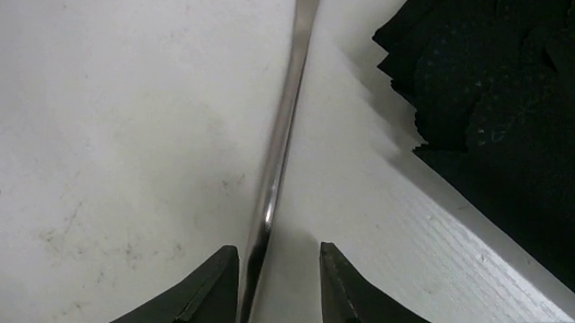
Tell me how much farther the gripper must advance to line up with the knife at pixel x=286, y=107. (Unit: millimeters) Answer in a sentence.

The along-axis distance from the fingertips to the knife at pixel x=286, y=107 works out to 49mm.

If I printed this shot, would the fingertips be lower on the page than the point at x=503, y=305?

No.

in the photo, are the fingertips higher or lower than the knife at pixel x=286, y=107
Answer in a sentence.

The fingertips are lower in the photo.

